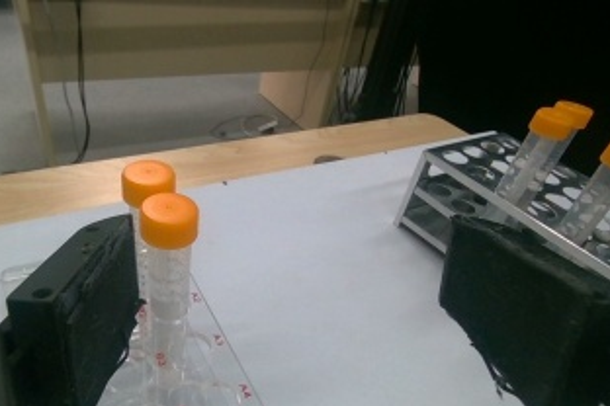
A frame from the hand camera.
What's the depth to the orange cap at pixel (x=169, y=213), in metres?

The camera is 0.148 m from the orange cap at pixel (x=169, y=213).

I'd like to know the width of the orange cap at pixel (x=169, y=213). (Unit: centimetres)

1.9 cm

